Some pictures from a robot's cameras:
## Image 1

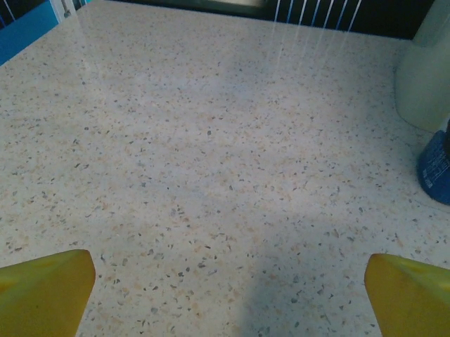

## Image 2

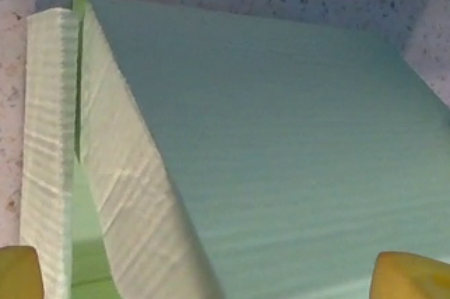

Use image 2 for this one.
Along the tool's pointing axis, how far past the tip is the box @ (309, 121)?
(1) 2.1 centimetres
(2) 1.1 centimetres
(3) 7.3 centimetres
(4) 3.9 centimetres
(3)
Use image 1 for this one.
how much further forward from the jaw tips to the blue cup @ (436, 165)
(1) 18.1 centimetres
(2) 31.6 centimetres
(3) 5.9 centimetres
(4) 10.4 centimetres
(4)
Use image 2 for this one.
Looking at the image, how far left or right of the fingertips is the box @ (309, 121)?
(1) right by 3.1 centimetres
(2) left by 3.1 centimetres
(1)
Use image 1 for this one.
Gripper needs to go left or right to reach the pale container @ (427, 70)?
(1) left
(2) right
(2)
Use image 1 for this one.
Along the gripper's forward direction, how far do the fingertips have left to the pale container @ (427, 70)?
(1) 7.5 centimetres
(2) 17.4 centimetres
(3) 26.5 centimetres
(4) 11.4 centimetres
(2)
